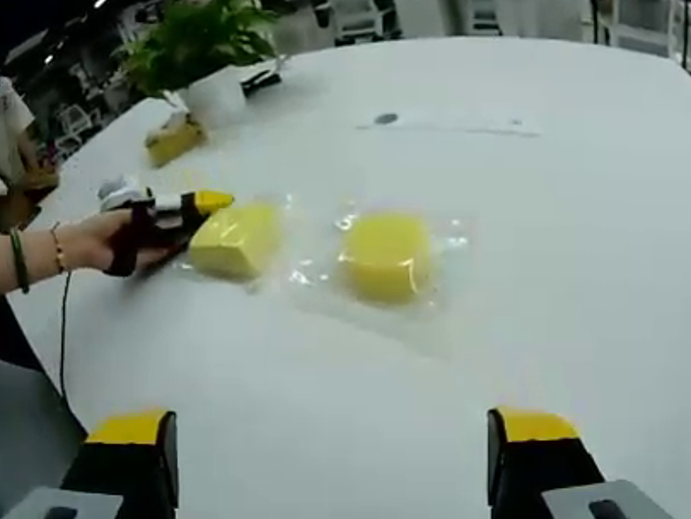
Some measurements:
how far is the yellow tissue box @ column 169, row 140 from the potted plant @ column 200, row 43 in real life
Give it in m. About 0.228 meters.
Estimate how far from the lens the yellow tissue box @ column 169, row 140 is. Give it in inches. About 27.5 inches.
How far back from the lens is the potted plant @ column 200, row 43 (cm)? About 63.1 centimeters.
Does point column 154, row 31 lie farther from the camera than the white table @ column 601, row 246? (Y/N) Y.
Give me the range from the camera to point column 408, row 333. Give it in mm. About 284 millimeters.
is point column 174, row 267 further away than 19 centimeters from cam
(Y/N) Y.
